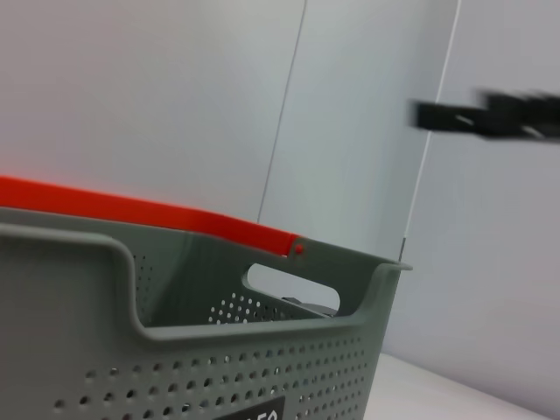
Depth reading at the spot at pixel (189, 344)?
It's 23.4 cm away.

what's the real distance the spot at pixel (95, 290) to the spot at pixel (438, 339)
Looks like 80.3 cm.

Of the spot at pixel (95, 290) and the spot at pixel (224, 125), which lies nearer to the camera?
The spot at pixel (95, 290).

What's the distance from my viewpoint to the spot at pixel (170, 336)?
Maybe 22.2 cm.

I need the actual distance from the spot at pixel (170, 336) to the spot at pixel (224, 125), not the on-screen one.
Around 38.4 cm, point to point.

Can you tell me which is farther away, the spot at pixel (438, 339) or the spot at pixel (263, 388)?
The farther one is the spot at pixel (438, 339).

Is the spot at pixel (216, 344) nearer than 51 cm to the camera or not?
Yep

